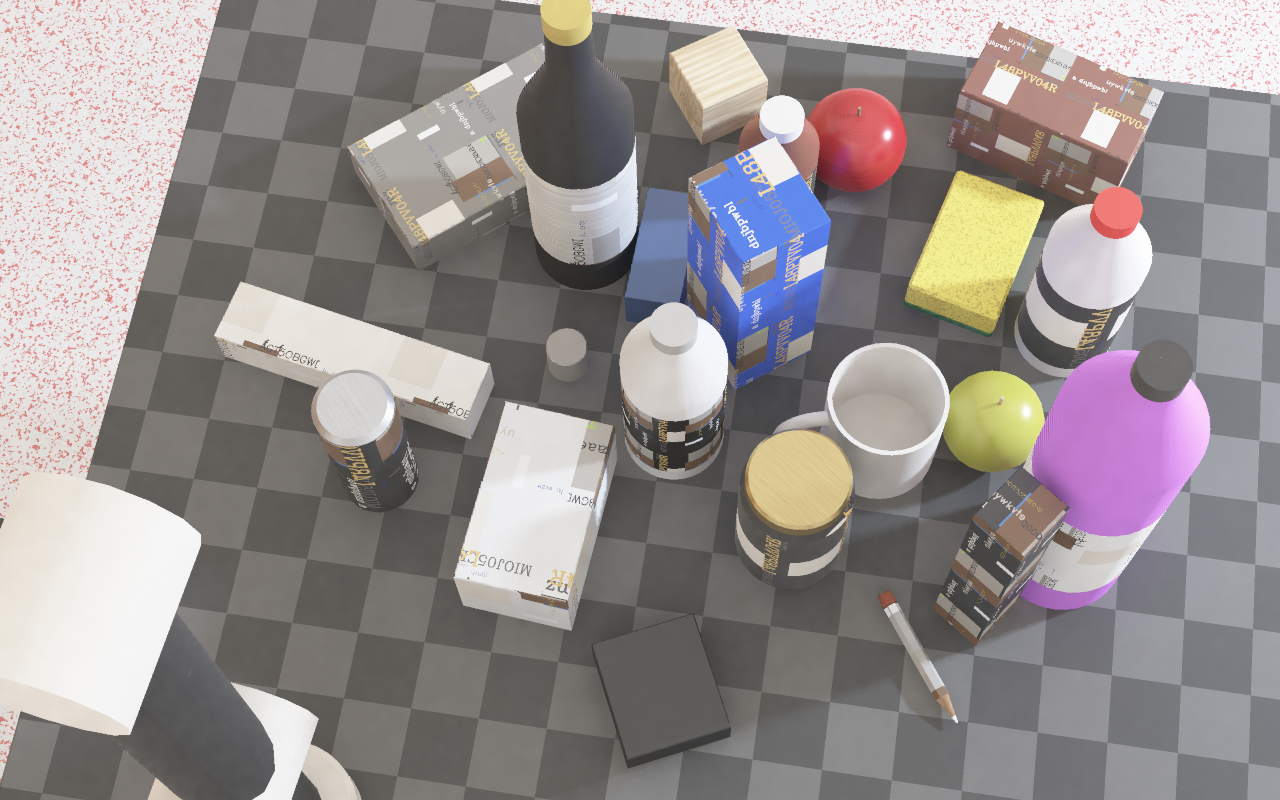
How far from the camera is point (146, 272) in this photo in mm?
1404

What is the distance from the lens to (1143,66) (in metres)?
2.328

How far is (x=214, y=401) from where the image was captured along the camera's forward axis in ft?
4.475

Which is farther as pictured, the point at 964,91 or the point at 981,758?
the point at 964,91

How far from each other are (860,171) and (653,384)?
26.7 centimetres

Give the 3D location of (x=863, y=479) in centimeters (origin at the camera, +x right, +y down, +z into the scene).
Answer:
(15.1, 5.4, 129.8)

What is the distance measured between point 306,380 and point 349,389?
150mm

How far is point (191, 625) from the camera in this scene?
1.301 m

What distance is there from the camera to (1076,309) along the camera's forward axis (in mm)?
1262

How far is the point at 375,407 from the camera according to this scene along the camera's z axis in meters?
1.215

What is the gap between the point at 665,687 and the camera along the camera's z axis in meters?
1.250

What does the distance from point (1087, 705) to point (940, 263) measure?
323 millimetres

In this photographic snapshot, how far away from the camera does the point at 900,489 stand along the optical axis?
4.320 feet

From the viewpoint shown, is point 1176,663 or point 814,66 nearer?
point 1176,663

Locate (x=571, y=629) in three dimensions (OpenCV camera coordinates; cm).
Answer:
(-4.6, 15.4, 129.2)

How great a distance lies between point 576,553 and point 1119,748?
37.8 cm

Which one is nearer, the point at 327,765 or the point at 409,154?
the point at 327,765

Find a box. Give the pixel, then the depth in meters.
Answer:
(661,690), 1.249 meters

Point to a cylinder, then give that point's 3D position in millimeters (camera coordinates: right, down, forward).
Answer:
[567,354], at (-51, -32, 1341)
